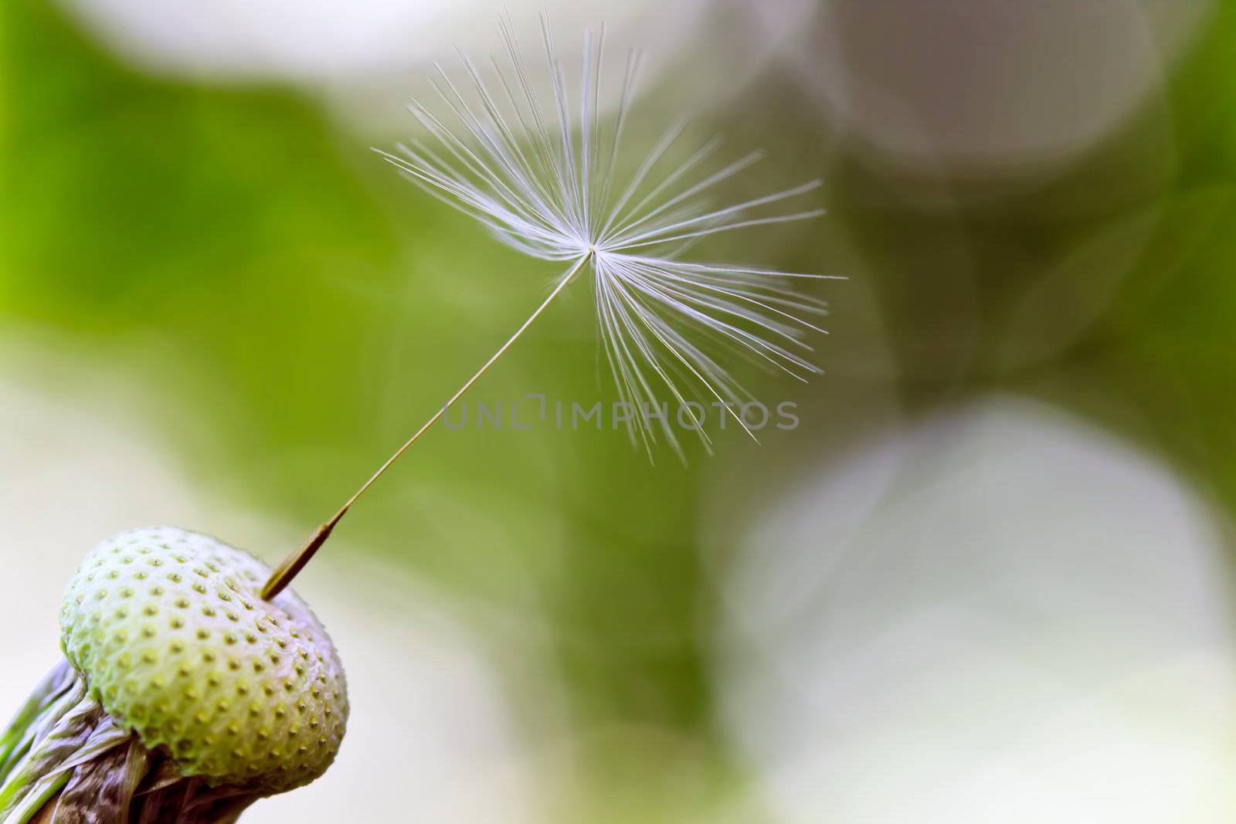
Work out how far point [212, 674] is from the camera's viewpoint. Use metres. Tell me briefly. Around 0.015 metres.
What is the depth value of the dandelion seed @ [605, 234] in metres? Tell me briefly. Looks like 0.023 metres.
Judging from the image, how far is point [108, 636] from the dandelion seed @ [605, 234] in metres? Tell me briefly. roughly 0.014 metres
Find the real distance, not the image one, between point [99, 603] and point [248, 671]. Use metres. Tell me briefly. That's roughly 0.003 metres.
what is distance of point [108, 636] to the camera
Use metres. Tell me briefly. About 0.015 metres.
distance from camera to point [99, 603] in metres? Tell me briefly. The camera is 0.015 metres from point [99, 603].
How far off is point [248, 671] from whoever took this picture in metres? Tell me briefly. Point [248, 671] sits about 0.015 metres away.
